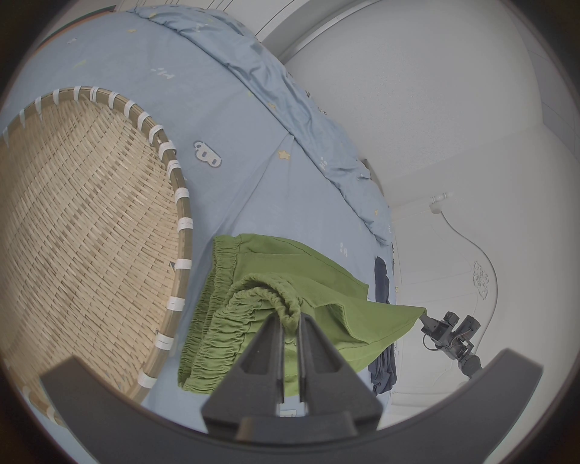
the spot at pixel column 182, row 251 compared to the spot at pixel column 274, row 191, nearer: spot at pixel column 182, row 251
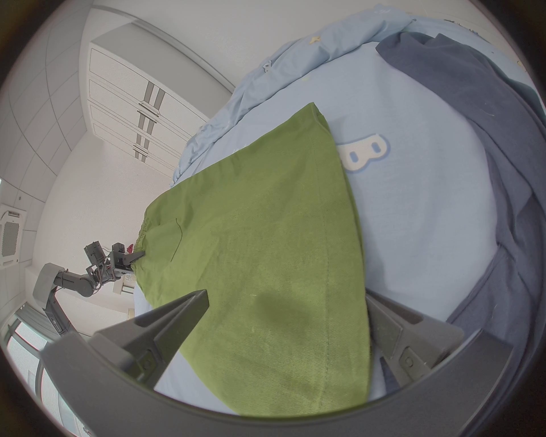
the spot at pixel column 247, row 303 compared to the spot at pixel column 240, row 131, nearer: spot at pixel column 247, row 303
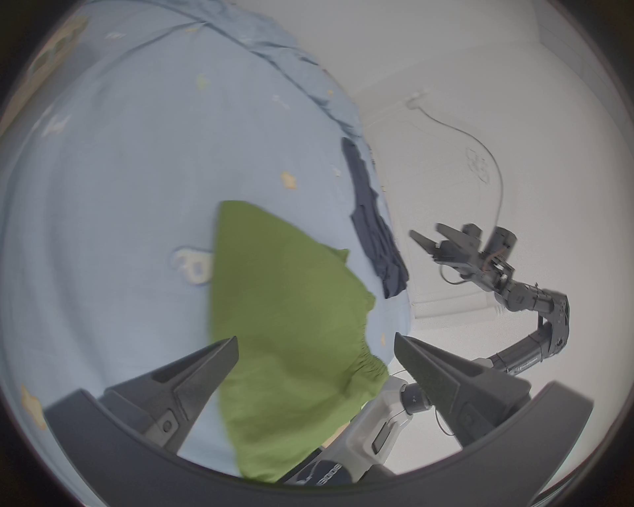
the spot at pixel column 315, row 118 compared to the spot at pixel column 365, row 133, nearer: spot at pixel column 315, row 118
